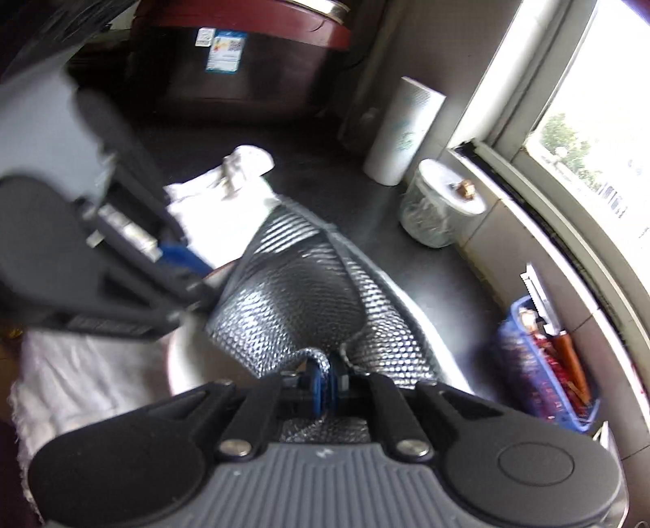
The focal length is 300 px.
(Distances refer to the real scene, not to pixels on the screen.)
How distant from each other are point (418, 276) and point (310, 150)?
26.3cm

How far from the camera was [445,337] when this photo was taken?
28.0cm

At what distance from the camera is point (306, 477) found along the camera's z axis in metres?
0.05

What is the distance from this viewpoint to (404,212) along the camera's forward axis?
1.224ft

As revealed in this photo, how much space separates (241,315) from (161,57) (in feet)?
1.27

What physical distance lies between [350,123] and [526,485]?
1.805 feet

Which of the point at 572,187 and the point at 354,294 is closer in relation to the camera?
the point at 354,294

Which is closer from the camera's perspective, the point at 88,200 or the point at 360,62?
the point at 88,200

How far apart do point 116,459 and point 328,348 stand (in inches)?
3.88

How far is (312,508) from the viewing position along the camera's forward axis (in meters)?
0.04

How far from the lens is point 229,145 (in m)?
0.38

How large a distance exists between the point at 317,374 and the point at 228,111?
1.384 feet

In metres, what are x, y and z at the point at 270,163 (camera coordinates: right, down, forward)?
(-0.072, -0.163, 0.371)

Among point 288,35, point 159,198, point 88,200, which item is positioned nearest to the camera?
point 88,200

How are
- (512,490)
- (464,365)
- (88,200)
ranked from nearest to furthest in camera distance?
(512,490)
(88,200)
(464,365)

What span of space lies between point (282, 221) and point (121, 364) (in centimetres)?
14.5

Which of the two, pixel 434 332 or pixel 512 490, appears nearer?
pixel 512 490

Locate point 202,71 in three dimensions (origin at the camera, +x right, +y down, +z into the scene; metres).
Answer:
(-0.164, -0.288, 0.305)

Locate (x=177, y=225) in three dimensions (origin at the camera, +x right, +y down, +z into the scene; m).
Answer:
(-0.075, -0.032, 0.139)

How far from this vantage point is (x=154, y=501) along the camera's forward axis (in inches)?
1.42

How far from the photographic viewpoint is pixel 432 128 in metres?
0.40

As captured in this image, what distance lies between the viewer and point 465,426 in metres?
0.06

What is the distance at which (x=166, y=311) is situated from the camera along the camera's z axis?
10.0cm
